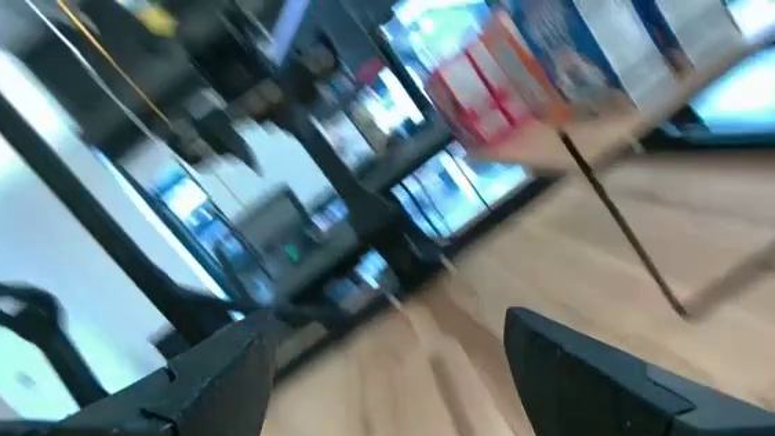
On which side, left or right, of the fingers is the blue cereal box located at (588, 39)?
Relative to the gripper, the blue cereal box located at (588, 39) is on the right.
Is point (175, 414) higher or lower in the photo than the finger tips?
Point (175, 414) is lower in the photo.
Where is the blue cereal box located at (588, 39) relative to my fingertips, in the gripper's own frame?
Measured from the fingertips in gripper coordinates, the blue cereal box located at (588, 39) lies 6.4 in right, 3.4 in up and 10.5 in forward.
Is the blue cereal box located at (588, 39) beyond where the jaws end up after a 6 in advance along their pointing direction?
yes
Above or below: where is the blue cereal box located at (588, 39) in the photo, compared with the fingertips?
In the photo, the blue cereal box located at (588, 39) is above the fingertips.
